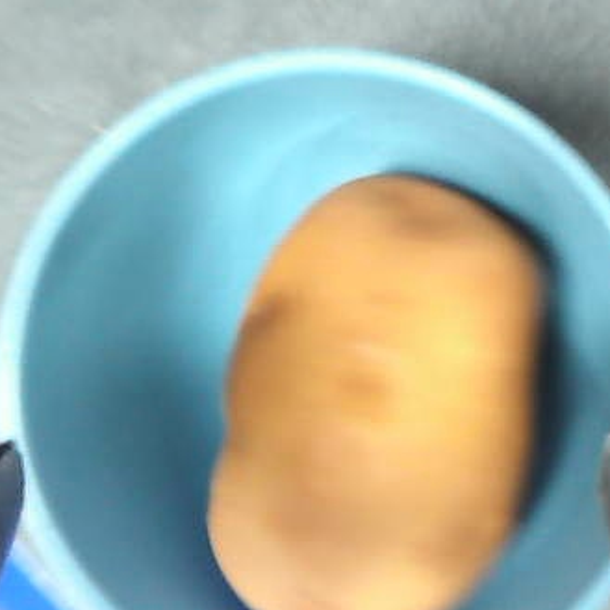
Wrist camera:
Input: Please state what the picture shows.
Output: The picture shows a blurry, close view of a brown potato resting inside a round blue container.
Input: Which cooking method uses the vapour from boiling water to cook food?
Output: Steaming.
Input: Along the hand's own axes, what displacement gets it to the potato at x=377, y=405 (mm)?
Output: right 9 mm, up 2 mm and forward 15 mm
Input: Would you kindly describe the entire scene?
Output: A rounded, golden-brown potato lies inside a light blue container that is seen from above. The surface behind the container is grey, and a bright blue area appears in the lower left corner. Dark tips are partly visible at the left and right edges, and the image is somewhat blurred.
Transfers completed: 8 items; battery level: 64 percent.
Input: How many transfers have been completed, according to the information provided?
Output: According to the information provided, 8 items have been transferred.
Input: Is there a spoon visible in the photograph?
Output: No, there is no spoon visible in the photograph.
